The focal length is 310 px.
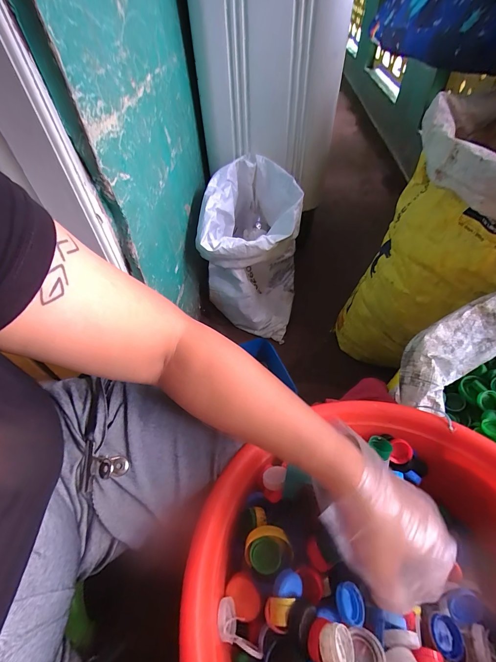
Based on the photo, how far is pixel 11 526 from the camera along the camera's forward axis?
0.632 feet

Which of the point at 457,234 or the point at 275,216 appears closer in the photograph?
the point at 457,234

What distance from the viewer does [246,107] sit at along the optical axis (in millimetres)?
702

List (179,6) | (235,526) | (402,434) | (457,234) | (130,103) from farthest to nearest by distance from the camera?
(179,6)
(457,234)
(130,103)
(402,434)
(235,526)

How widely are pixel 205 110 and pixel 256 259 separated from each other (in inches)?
15.20

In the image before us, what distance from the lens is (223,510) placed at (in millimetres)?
338

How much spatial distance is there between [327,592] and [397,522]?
0.144 m

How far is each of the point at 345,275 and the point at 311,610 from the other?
1374 mm

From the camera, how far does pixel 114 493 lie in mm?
315

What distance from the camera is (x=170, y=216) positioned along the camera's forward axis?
2.164 feet

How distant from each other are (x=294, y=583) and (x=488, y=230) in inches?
20.66

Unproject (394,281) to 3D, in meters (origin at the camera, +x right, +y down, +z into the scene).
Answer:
(0.308, -0.103, 0.649)

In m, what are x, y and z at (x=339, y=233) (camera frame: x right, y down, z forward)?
(0.361, -0.386, 1.221)

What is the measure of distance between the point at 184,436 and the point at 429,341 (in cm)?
35.0

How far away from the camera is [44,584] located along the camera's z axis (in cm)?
25.6

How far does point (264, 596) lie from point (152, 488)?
0.151 metres

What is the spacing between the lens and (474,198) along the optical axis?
42.2 centimetres

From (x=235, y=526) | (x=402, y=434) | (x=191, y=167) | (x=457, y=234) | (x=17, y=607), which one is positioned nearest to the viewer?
(x=17, y=607)

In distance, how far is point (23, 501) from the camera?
0.672 feet

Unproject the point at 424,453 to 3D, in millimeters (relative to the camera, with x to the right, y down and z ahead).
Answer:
(229, 159, 401)

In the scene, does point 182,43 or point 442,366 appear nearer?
point 442,366

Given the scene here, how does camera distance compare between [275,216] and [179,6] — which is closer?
[179,6]

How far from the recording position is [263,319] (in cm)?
92.6
